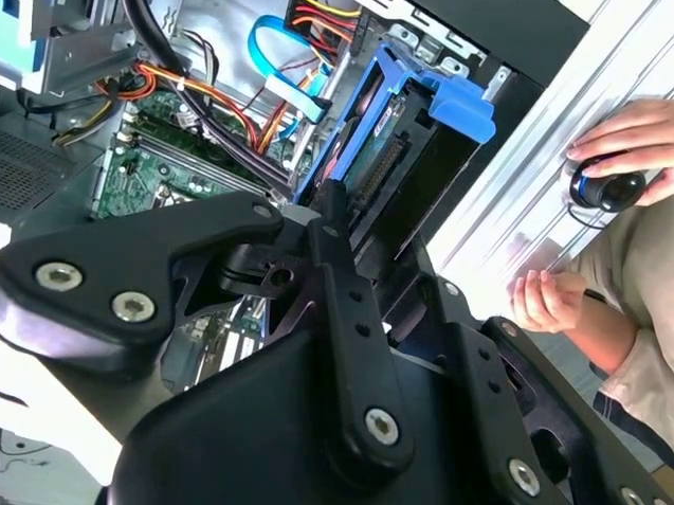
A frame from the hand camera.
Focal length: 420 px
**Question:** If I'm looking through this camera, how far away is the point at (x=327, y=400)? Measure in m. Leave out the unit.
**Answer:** 0.070

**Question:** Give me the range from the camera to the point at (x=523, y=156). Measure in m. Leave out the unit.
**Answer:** 0.434

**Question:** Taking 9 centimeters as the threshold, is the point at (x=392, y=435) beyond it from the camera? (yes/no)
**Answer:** no

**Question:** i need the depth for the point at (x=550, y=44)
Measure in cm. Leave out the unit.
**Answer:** 21.7

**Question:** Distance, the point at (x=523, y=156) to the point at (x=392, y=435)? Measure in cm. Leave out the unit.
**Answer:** 43.2

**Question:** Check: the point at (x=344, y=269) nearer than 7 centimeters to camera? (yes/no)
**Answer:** no

